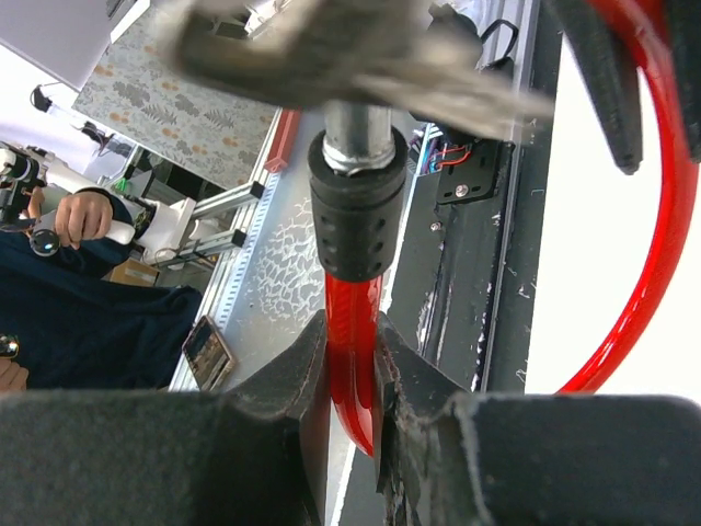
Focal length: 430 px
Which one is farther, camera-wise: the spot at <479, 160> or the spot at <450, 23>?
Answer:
The spot at <479, 160>.
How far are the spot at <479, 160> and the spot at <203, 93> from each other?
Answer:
2.122 m.
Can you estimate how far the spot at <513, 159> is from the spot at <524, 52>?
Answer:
0.154 m.
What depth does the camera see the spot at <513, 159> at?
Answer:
0.470 m.
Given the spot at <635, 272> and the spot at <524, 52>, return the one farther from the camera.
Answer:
The spot at <524, 52>.
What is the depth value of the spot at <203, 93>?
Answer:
2.221 m.
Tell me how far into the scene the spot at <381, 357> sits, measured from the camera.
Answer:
0.102 m.
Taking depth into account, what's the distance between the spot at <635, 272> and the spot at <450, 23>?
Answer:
0.273 m.
